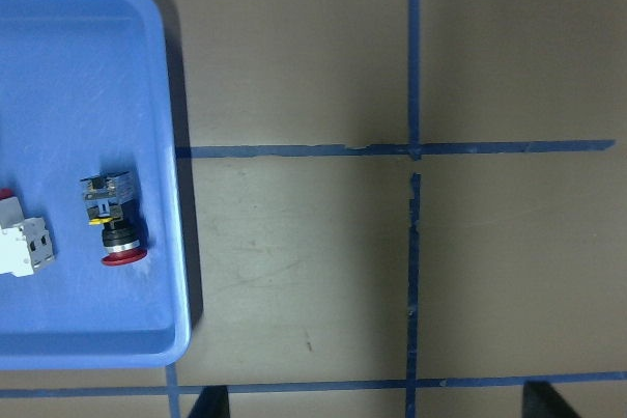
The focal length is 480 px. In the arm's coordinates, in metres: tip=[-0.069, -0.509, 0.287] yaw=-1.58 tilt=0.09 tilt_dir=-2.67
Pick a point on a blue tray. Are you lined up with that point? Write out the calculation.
Blue tray: pixel (86, 101)
Spot straight below the gripper: (337, 224)
Error right in the picture ≈ -0.214 m
Error up in the picture ≈ 0.115 m
Picture right, in the arm's axes = (cos(yaw), sin(yaw)) = (cos(-1.58), sin(-1.58)) = (-0.009, -1.000)
Picture up, in the arm's axes = (-sin(yaw), cos(yaw)) = (1.000, -0.009)
Move = error right · picture right + error up · picture up = -0.214 · (-0.009, -1.000) + 0.115 · (1.000, -0.009) = (0.117, 0.213) m
Goal = tip + move = (-0.069, -0.509) + (0.117, 0.213) = (0.048, -0.296) m
Length of the move = √(0.117² + 0.213²) = 0.243 m
Lined up (within 0.02 m)? 0.243 ≥ 0.02, so no
